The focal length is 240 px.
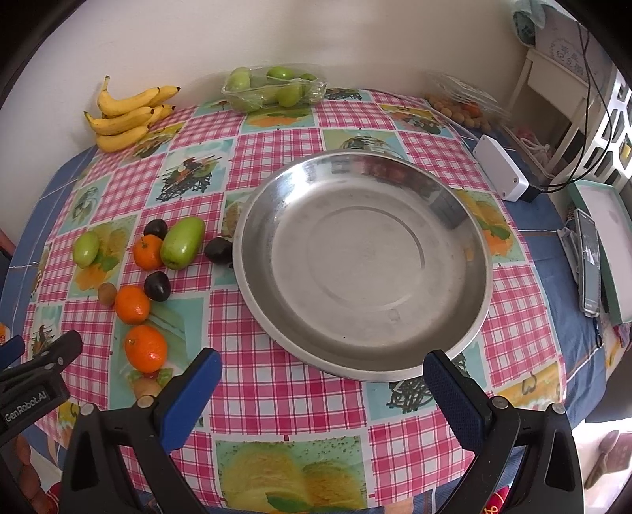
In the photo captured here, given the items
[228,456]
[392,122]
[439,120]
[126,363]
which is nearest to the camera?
[228,456]

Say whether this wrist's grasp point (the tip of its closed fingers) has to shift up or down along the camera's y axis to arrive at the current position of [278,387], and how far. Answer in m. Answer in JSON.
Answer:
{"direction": "down", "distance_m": 0.045}

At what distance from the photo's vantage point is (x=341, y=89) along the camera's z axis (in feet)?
1.282

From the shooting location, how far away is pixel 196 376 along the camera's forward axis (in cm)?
8.0

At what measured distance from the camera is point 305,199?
243mm

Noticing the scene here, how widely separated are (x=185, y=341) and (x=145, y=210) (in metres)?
0.189

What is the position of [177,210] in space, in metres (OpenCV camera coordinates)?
(-0.167, -0.080, 0.241)

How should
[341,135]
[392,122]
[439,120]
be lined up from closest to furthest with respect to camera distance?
[341,135]
[392,122]
[439,120]

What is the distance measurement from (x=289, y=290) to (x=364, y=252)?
0.078 m

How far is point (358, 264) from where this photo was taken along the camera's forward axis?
21.7cm

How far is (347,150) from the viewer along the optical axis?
239 millimetres

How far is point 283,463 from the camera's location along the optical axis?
0.140m

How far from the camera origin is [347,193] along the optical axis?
25.1cm

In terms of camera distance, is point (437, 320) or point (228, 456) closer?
point (228, 456)

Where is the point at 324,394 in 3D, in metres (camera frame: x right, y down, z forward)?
(0.003, 0.086, 0.168)

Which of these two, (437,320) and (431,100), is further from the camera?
(431,100)

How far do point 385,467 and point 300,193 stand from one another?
0.261 metres

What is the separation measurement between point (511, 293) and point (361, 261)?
0.576ft

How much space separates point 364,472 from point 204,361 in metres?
0.145

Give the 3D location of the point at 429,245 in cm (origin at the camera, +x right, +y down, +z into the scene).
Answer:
(11.0, -3.3, 22.6)

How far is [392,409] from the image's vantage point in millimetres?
161

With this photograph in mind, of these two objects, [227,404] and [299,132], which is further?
[299,132]

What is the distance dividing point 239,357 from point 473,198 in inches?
12.89

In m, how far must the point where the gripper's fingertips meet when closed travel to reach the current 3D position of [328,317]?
0.065

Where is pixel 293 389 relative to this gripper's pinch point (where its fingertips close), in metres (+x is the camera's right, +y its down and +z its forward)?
(-0.021, 0.047, 0.039)

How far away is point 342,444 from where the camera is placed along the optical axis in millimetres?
148

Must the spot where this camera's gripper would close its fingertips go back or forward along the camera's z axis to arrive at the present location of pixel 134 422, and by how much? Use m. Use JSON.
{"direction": "back", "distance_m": 0.080}
